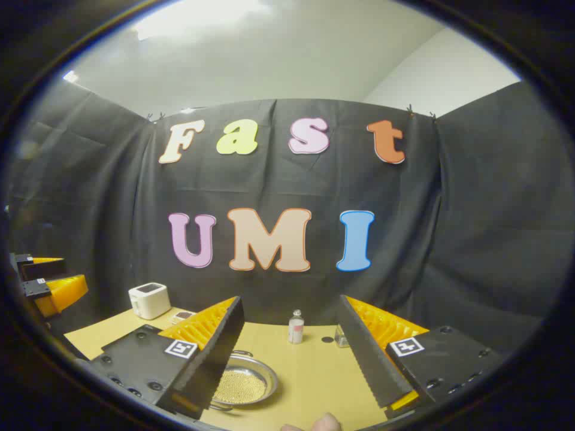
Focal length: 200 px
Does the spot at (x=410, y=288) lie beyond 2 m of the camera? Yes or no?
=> no
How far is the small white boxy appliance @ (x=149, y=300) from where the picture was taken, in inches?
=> Maybe 24.6 in.
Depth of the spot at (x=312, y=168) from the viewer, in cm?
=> Roughly 87.0 cm.
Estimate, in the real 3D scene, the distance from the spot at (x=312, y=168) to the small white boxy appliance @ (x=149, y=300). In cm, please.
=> 104.3 cm or so.
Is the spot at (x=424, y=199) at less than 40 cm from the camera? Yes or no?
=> no
